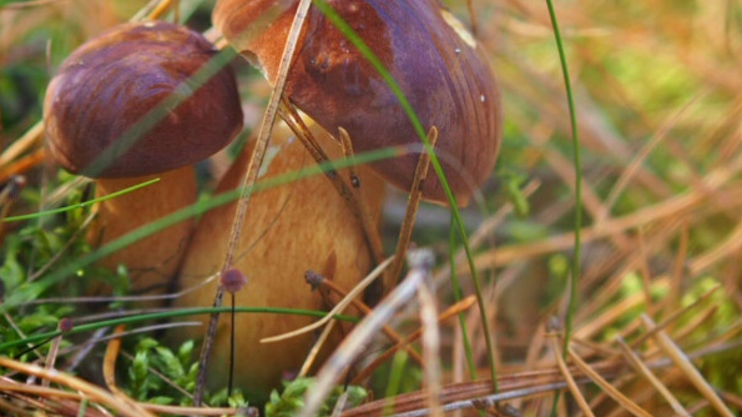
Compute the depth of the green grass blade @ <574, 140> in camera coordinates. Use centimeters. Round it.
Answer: 13
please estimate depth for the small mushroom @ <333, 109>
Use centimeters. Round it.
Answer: 13
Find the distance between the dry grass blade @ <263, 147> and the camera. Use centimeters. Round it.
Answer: 14
